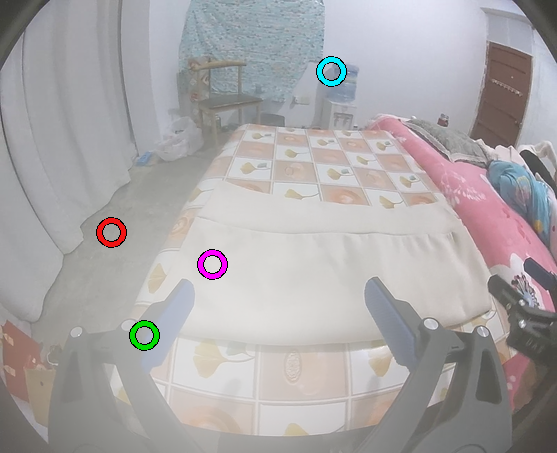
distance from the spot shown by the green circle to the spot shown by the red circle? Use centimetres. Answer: Approx. 122.2 centimeters.
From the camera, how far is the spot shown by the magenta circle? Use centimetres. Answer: Approx. 25.1 centimeters.
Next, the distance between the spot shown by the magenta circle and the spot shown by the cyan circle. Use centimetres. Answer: Approx. 210.9 centimeters.
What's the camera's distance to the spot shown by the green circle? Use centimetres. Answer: Approx. 6.0 centimeters.
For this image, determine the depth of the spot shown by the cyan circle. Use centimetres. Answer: Approx. 163.0 centimeters.
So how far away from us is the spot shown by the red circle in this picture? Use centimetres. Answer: Approx. 90.9 centimeters.
